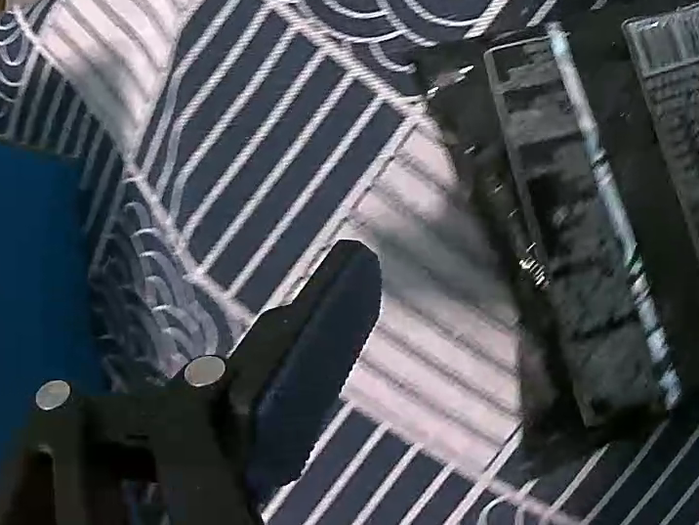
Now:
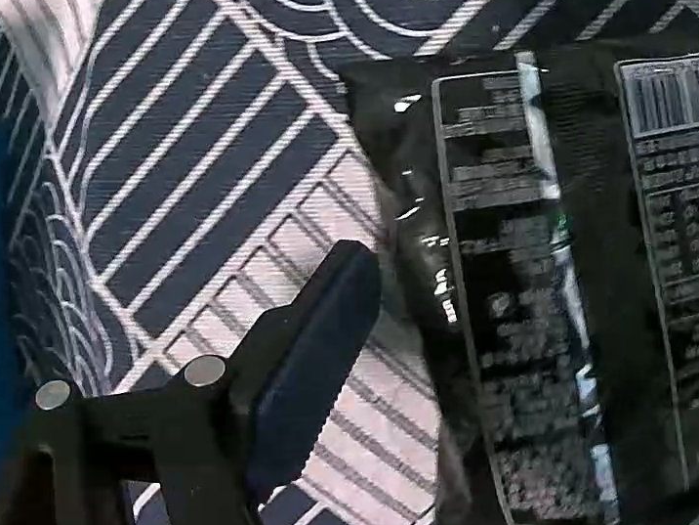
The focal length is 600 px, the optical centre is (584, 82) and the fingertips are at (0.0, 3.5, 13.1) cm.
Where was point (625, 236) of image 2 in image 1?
[649, 152]
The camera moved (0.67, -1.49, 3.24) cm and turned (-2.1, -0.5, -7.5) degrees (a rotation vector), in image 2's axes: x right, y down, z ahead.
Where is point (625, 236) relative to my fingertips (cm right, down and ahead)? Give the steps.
Same point in image 1: (649, 152)
Lens distortion: small
Without the rotation = (649, 152) rotated by (2.1, 0.5, 7.5) degrees = (646, 138)
Disparity in y = 138 - 236 = -98 px
Pixels from centre = 138 - 82 = 56 px
Depth = (focal length · move down - pixels from centre · move ahead) / disparity = (600 · (-1.49) - 56 · 3.24) / (-98) = (-894 - 181.44) / (-98) = -1075.44 / (-98) = 11.0 cm
Right of the camera = (x - centre x) · depth / focal length = (625 - 584) · 11.0 / 600 = 0.8 cm
Down from the camera = (y - centre y) · depth / focal length = (236 - 82) · 11.0 / 600 = 2.8 cm
Offset = (right, down, depth) - fingertips = (0.8, 2.8, 11.0) - (0.0, 3.5, 13.1) = (0.8, -0.7, -2.1) cm
If I closed now, would that point be between the fingertips? maybe
